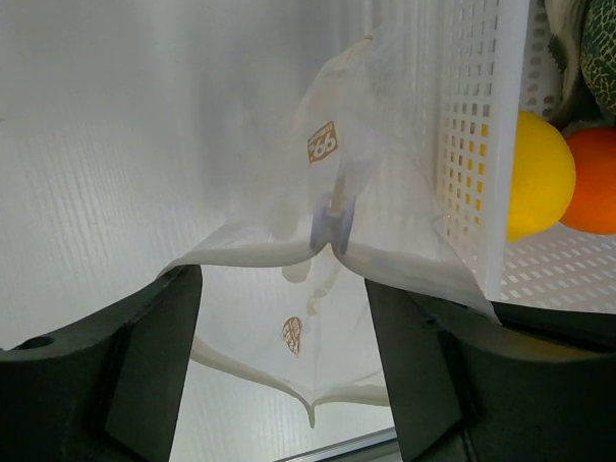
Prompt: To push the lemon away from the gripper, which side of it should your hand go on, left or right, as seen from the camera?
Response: left

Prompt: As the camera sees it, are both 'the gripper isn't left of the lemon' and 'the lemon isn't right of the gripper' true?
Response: no

